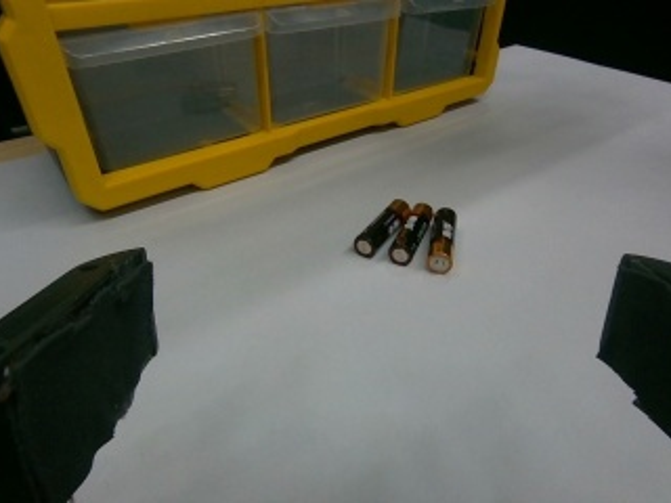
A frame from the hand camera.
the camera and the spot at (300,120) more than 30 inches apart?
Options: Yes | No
No
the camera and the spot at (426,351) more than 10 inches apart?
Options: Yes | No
No
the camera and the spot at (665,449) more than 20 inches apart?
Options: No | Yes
No
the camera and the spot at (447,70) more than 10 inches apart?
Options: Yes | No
Yes
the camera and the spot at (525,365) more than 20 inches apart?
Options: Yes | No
No
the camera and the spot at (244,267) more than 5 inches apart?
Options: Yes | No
Yes
